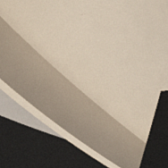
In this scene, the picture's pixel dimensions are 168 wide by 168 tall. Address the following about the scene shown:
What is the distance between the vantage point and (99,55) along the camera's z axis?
183 millimetres

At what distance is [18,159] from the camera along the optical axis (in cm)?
200.6

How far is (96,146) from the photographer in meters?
0.190

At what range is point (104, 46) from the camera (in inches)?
7.00

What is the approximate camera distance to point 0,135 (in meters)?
1.828

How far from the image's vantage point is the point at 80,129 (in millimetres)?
187

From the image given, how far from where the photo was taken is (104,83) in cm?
19.9

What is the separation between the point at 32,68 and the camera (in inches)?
7.15
